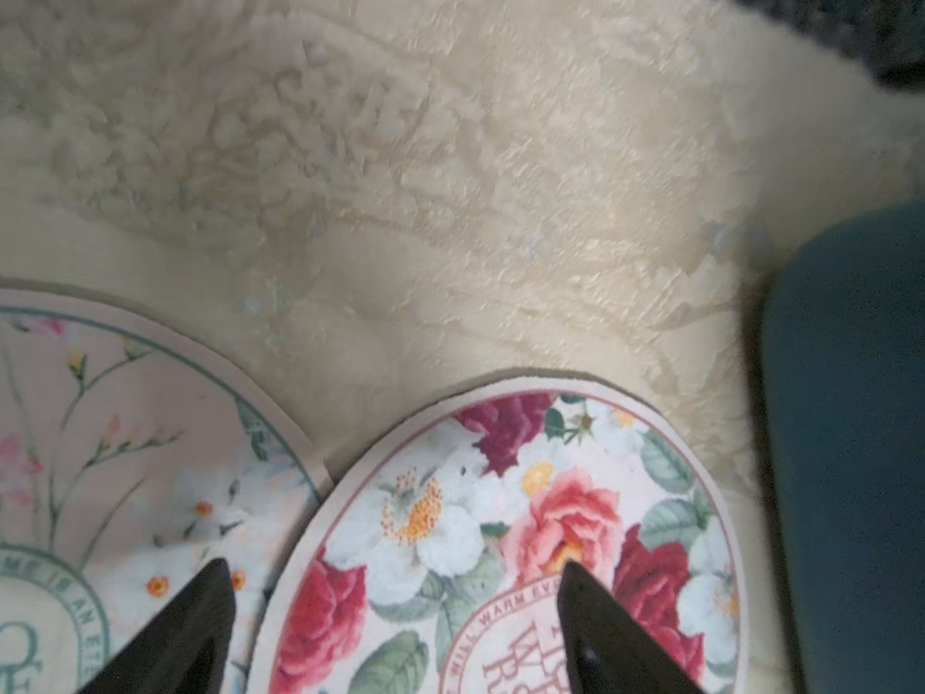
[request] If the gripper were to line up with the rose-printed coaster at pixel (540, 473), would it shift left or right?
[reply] Right.
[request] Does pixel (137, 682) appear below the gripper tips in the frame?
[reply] Yes.
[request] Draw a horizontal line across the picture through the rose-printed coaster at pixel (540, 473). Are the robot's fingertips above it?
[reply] No.
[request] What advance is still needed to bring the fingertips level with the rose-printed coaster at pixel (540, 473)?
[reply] 38 millimeters.
